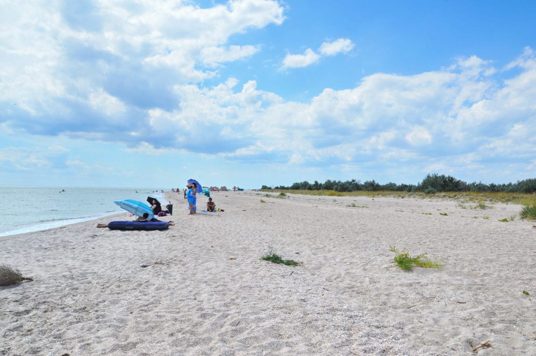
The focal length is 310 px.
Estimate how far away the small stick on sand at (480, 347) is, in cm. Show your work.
Endpoints: (472, 349), (491, 344)
Real size ≈ 21.2 cm
Apparent size = √((491 - 472)² + (349 - 344)²) = 20 px
Distance = focal length × real size / apparent size = 310 × 21.2 / 20 = 328.6 cm
